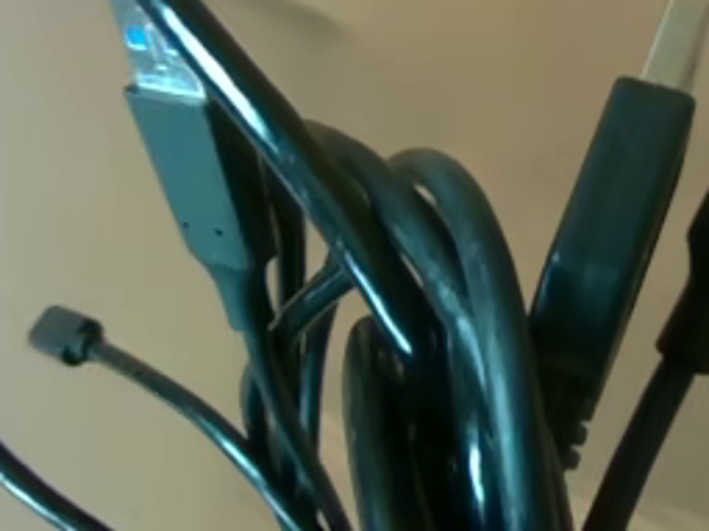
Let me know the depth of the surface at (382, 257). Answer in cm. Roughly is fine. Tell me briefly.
The depth of the surface at (382, 257) is 9 centimeters.
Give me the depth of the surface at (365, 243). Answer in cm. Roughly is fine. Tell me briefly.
The surface at (365, 243) appears at a camera distance of 9 centimeters.
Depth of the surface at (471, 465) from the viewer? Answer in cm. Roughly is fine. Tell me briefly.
The surface at (471, 465) lies at roughly 8 centimeters from the camera.
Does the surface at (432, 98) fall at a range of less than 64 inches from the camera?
Yes.
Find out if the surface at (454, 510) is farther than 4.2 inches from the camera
No.
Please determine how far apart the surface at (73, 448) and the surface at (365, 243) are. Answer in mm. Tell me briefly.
Measured point to point, the surface at (73, 448) and the surface at (365, 243) are 896 millimeters apart.
